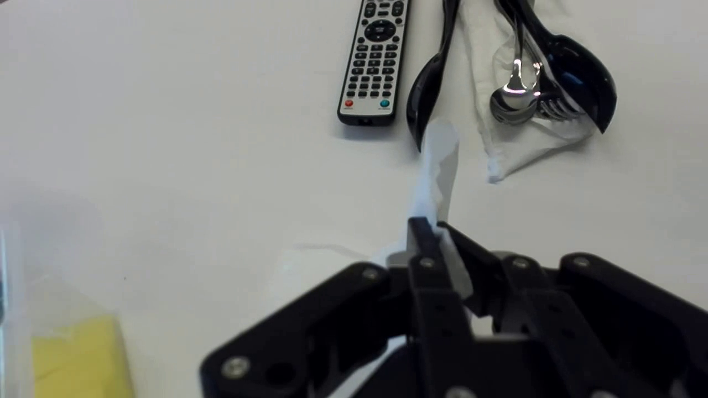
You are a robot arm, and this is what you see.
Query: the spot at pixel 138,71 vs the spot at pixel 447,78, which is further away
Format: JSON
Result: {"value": "spot at pixel 138,71"}
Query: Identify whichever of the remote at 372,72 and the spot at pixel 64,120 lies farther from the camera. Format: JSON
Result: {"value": "spot at pixel 64,120"}
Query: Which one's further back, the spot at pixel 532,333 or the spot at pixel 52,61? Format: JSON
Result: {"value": "spot at pixel 52,61"}
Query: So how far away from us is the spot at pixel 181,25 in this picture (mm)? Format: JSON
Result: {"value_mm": 483}
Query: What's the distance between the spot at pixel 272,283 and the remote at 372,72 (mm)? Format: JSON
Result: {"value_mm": 203}
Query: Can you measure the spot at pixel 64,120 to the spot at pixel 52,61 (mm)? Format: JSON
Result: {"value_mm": 112}
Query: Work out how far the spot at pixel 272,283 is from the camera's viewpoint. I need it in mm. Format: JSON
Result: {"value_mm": 304}
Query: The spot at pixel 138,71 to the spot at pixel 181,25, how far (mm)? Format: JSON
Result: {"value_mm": 78}
